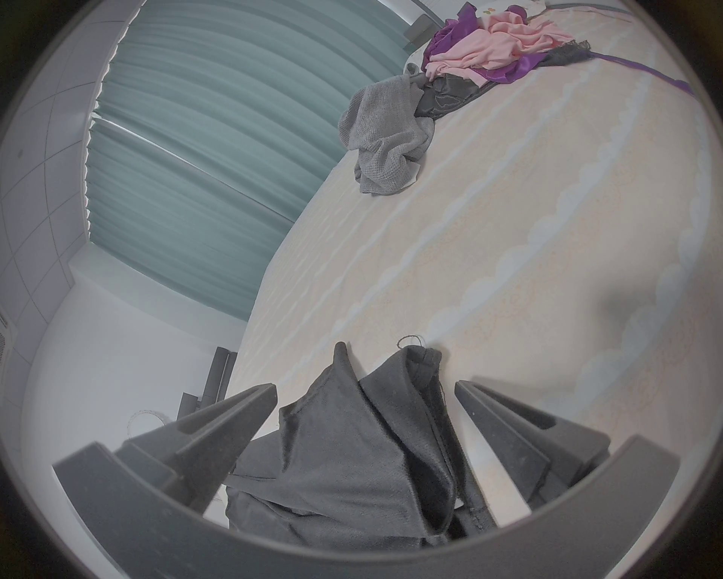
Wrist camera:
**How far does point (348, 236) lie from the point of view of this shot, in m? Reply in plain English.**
The range from the camera to point (348, 236) is 0.318 m.

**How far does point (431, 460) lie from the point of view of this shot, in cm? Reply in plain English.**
The depth of point (431, 460) is 7.5 cm.

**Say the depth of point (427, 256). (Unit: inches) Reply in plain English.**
Point (427, 256) lies at roughly 6.2 in from the camera.

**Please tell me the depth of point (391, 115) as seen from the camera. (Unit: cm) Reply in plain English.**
From where the picture was taken, point (391, 115) is about 22.6 cm away.

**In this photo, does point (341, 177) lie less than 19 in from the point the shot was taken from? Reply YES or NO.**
NO

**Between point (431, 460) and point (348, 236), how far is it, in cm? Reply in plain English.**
A straight line from point (348, 236) to point (431, 460) would be 30.4 cm long.

